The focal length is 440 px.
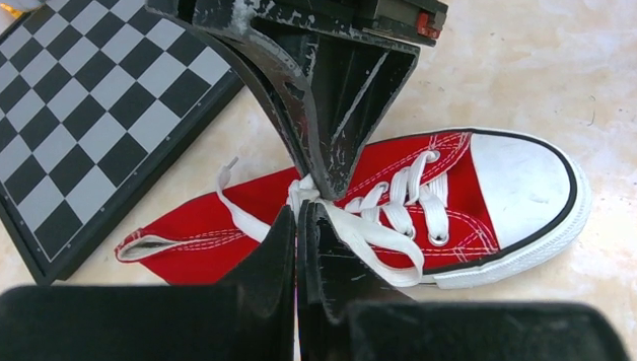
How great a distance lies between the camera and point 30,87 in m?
0.411

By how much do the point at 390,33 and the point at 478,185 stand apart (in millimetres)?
103

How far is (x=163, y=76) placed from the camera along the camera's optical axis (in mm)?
359

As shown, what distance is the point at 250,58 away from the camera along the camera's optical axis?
0.475 ft

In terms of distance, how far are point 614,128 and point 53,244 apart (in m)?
0.385

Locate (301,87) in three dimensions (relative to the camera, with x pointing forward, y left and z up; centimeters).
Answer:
(14.7, 0.6, 3.1)

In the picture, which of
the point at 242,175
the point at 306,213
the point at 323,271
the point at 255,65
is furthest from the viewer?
the point at 242,175

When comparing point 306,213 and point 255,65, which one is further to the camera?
point 255,65

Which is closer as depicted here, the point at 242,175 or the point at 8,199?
the point at 242,175

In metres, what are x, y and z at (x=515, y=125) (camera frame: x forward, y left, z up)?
(0.275, -0.123, 0.035)

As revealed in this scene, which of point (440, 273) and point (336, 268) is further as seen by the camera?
point (440, 273)

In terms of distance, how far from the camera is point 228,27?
115 mm

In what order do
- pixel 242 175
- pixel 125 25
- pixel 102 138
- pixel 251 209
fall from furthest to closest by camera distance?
pixel 125 25 → pixel 102 138 → pixel 242 175 → pixel 251 209

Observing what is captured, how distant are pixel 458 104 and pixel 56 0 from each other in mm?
447

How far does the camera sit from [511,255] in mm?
214

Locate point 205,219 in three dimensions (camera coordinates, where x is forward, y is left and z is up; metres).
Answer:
(0.265, 0.069, -0.023)

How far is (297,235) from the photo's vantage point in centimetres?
11.5

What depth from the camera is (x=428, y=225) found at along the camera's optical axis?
215 millimetres

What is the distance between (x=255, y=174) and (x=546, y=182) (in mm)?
188

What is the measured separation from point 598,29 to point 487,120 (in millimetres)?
95

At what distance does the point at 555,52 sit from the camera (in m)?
0.286

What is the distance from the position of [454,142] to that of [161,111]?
22.7cm

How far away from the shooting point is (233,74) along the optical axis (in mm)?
333
